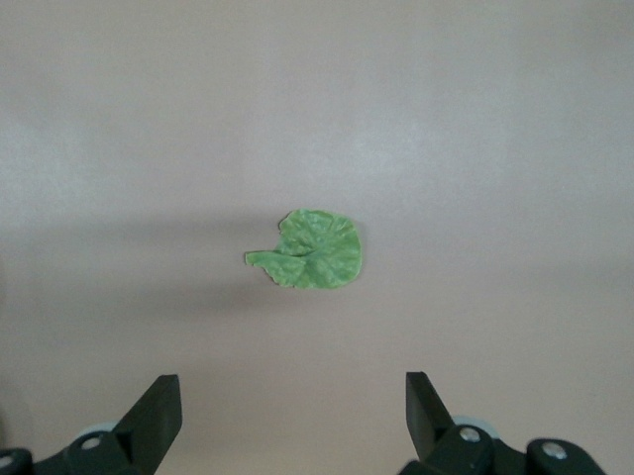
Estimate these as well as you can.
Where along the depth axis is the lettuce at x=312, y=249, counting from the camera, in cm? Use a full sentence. The lettuce at x=312, y=249 sits 49.0 cm from the camera.
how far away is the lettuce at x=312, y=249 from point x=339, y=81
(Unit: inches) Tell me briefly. Straight-line distance, point x=339, y=81 to the lettuce at x=312, y=249: 8.3 in.
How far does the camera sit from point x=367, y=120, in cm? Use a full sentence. Relative to the camera, point x=367, y=120 sits at a depth of 47.2 cm.
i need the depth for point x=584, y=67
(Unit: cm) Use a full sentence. From the lens, point x=584, y=67 is about 47.1 cm away.
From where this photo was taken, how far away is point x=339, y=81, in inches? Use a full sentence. Point x=339, y=81 appears at a camera distance of 18.3 in.
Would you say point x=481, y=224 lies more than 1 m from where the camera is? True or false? false
